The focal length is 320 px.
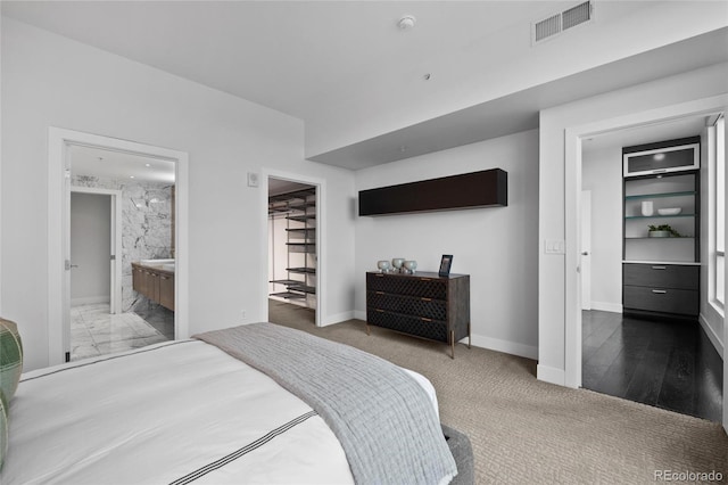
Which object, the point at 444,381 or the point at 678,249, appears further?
the point at 678,249

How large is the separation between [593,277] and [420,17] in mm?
5083

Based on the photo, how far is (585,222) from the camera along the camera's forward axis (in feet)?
17.7

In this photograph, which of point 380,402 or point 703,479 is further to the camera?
point 703,479

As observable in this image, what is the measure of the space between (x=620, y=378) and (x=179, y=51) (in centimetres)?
470

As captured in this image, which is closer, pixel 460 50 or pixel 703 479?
pixel 703 479

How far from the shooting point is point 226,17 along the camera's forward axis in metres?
2.35

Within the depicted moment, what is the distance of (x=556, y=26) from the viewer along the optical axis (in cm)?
227

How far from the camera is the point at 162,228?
6.01m

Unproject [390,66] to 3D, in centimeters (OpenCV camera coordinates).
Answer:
(25, -167, 307)

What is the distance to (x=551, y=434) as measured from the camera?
6.51 feet

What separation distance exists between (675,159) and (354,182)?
460 cm

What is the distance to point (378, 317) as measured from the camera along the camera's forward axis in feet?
13.1

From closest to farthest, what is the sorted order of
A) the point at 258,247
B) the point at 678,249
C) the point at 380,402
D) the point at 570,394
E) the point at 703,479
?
the point at 380,402 → the point at 703,479 → the point at 570,394 → the point at 258,247 → the point at 678,249

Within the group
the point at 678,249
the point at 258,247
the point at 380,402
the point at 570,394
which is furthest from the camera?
the point at 678,249

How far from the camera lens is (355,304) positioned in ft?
16.6

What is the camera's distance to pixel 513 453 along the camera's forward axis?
182 centimetres

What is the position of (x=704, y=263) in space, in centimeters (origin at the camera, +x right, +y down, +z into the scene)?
(435, 27, 413)

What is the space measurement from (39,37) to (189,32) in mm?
1117

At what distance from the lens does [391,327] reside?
386 centimetres

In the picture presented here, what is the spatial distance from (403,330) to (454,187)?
1730 mm

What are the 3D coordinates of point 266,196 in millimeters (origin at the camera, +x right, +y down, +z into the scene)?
(-1168, -553, 3881)

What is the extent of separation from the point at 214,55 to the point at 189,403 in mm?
2871
